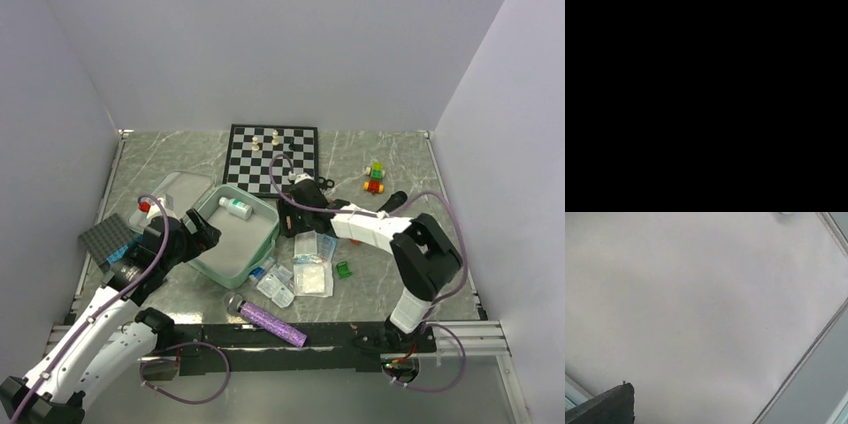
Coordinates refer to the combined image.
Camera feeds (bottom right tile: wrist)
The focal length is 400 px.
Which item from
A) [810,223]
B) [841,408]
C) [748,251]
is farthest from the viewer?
[810,223]

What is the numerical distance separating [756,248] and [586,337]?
144mm

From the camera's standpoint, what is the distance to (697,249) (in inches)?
11.82

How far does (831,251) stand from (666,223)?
14.8cm

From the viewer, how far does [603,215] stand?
0.904ft

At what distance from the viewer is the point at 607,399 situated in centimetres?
13.1

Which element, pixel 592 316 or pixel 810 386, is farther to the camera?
pixel 810 386

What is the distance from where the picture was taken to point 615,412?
0.135 metres

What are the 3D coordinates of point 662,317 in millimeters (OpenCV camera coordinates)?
(-30, 0, 289)

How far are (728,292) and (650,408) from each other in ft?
0.333

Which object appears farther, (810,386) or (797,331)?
(797,331)

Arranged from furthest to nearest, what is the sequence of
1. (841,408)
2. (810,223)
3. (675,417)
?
(810,223)
(675,417)
(841,408)

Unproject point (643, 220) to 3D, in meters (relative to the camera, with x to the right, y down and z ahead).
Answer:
(-0.041, -0.065, 0.286)

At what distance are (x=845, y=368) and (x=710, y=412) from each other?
106 millimetres

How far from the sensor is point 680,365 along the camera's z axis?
29.3 cm

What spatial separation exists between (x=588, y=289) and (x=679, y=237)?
0.073 meters

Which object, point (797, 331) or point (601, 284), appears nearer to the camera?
point (601, 284)

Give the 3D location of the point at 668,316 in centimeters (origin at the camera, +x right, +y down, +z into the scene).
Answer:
(-2.6, -0.1, 29.0)

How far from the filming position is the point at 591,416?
4.61 inches

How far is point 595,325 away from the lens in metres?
0.271

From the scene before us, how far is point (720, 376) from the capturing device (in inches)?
11.98

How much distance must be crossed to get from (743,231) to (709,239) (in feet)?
0.098

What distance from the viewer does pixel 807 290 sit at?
0.338 metres
